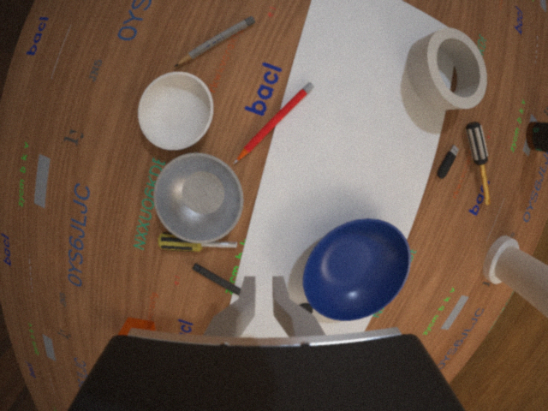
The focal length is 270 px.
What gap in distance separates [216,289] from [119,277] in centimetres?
14.3

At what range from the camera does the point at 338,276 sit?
0.348 meters

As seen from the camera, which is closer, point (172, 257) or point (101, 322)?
point (172, 257)

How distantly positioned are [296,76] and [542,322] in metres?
0.691

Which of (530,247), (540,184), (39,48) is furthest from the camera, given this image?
(530,247)

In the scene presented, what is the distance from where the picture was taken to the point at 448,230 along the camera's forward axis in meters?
0.351

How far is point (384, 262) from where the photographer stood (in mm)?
340

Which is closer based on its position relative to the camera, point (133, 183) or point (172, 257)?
point (133, 183)

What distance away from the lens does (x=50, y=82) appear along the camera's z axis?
10.05 inches

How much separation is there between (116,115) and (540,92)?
70.9 centimetres

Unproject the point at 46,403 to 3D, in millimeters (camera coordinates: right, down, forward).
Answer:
(-648, 565, 423)

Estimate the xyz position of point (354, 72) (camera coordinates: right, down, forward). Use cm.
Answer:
(9.6, -15.8, 28.6)

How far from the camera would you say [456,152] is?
1.029 ft

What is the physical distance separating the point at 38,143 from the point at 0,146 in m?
0.103

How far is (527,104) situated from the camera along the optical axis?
307 mm

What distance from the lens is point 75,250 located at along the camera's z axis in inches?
12.53

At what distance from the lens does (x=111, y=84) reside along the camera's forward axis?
268mm
